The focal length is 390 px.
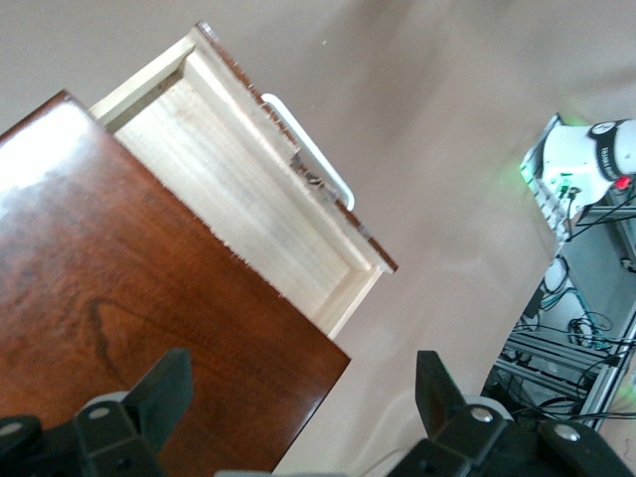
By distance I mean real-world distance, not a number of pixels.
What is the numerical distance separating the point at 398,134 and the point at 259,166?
0.335 meters

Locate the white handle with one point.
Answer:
(319, 158)

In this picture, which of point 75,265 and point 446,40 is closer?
point 75,265

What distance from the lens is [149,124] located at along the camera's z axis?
1.241 feet

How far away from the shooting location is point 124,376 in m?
0.297

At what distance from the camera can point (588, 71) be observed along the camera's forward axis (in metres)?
0.970

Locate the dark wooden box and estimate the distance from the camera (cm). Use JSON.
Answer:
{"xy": [109, 298], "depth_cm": 28.9}

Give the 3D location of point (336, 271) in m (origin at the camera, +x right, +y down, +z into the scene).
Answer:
(0.020, 0.038, 0.509)

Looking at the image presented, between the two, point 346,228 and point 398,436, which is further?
point 398,436

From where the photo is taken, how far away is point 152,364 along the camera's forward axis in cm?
30.7

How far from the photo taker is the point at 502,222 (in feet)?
2.760

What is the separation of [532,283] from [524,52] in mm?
525

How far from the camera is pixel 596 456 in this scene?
8.6 centimetres

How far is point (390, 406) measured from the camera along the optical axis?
2.346 feet

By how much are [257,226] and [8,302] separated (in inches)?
9.54

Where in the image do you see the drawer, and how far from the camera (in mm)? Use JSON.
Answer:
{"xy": [238, 189], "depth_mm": 433}

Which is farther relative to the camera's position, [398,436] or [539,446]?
[398,436]

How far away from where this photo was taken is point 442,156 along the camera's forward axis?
739 millimetres

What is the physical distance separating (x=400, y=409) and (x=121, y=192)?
2.108 ft

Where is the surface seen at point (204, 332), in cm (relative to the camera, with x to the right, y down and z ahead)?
(-9.9, 7.6, 32.6)
